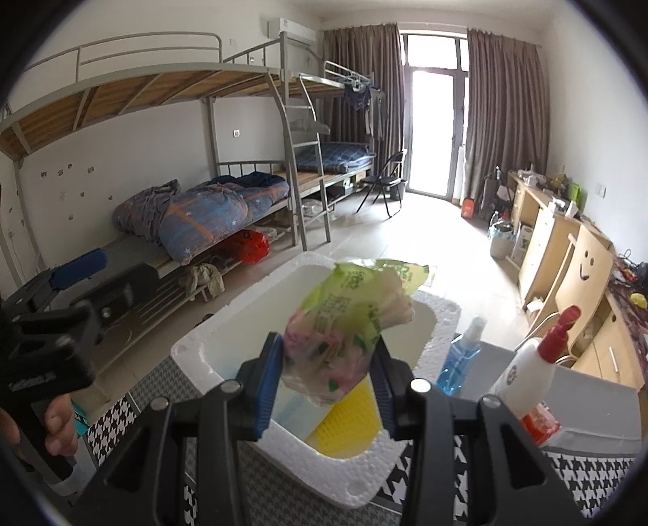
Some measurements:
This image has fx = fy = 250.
Query: Camera-to-foam box @ (190,348) range, in metres?
Result: Approximately 0.164 meters.
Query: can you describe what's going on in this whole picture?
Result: a black gripper is holding up a crumpled, printed plastic packet over a white foam box in a dorm-style room. there are metal bunk beds along the left, wooden desks on the right, and a bright glass door with curtains at the back. a couple of bottles stand near the box.
Query: How far off is the green soft pack @ (348,331) from whoever took this picture, in metres?
Result: Approximately 0.106 meters.
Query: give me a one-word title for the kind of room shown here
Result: dormitory
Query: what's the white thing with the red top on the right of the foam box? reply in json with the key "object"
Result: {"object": "bottle"}
